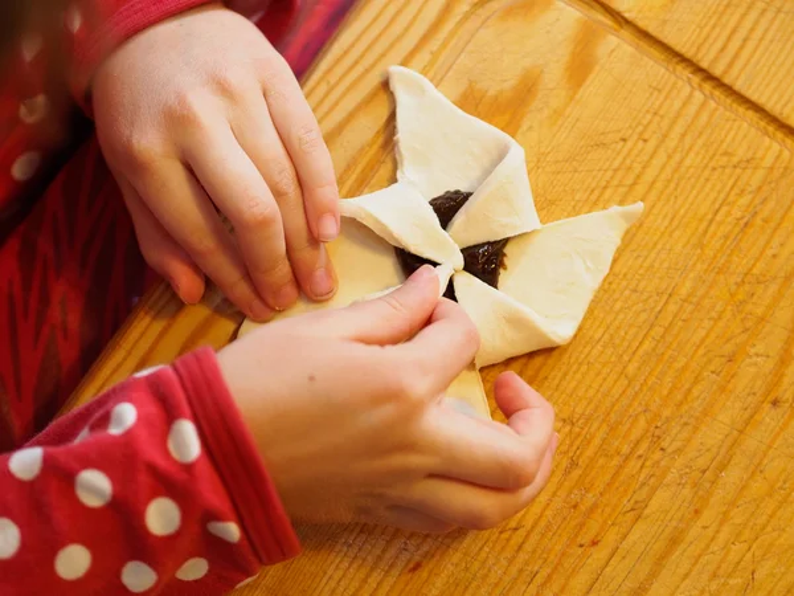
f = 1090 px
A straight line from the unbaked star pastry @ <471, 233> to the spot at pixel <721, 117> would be nine centimetres long.
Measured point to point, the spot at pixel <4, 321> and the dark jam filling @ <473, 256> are sixteen centimetres apart.
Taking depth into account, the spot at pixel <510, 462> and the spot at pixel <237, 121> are twelve centimetres apart.
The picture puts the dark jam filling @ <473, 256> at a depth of thirty-three centimetres.
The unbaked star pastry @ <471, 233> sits thirty-three centimetres from the camera.
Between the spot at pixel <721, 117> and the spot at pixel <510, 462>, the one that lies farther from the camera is the spot at pixel <721, 117>.
